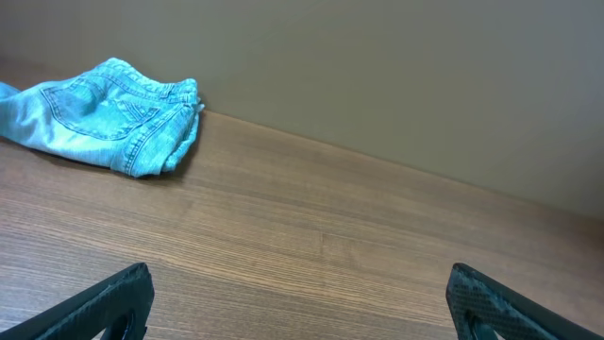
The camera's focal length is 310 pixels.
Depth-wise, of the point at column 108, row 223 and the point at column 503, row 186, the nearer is the point at column 108, row 223.
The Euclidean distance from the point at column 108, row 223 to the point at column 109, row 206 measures 0.026m.
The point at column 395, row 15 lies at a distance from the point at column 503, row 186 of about 0.447m.
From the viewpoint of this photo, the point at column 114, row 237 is 0.291m away.
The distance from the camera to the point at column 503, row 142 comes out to 0.613m.
